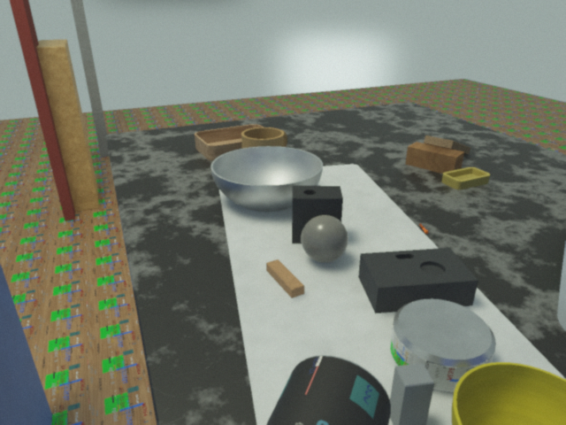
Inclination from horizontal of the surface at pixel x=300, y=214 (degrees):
90°
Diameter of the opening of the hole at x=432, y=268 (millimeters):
26 mm
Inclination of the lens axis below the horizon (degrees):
27°
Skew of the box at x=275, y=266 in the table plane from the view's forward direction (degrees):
29°
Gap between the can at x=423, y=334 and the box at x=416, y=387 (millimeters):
24 mm
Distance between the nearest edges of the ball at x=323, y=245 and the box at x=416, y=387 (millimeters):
197 mm
